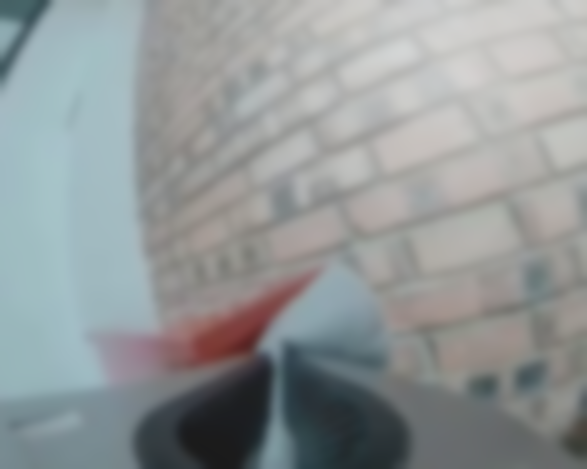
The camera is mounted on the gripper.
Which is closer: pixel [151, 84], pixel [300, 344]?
pixel [300, 344]
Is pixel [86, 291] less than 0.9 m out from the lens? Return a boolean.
true
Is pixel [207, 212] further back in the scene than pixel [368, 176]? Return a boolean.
true
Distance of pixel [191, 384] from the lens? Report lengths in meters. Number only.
0.066
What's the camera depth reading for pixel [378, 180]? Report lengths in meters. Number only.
0.247
